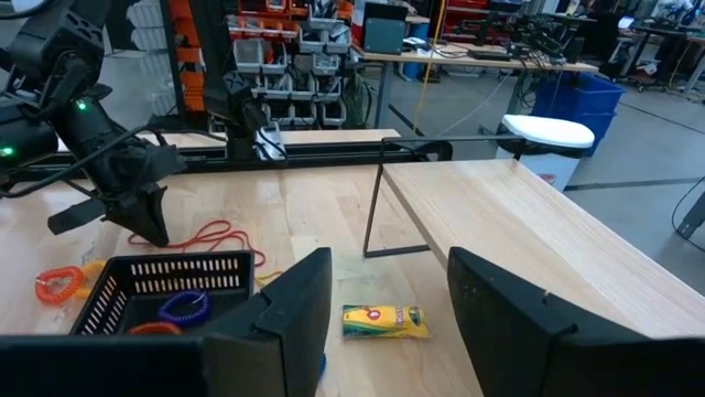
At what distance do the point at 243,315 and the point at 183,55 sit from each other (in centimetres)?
264.9

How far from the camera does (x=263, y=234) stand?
0.533 m

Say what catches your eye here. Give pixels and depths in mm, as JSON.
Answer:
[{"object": "yellow crayon pack", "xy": [383, 322], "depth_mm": 395}]

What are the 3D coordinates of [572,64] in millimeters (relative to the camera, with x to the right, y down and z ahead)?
(1541, -957, 2497)

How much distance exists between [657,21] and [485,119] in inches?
118.82

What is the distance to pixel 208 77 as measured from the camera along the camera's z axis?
0.577 metres

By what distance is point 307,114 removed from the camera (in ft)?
7.649

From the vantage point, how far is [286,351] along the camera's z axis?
0.061 meters

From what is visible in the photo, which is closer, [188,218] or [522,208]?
[522,208]

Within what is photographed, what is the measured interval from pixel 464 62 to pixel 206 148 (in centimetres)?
198.0

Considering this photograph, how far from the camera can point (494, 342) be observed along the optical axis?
0.255 ft

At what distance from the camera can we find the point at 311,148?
2.464 feet

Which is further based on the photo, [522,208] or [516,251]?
[522,208]

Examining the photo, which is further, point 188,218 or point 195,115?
point 195,115

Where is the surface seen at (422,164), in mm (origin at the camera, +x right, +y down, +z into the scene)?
(85, -44, 446)

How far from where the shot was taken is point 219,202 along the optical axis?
59.0 centimetres

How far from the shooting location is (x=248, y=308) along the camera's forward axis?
6.7cm

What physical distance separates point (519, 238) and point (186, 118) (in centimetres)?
256.1
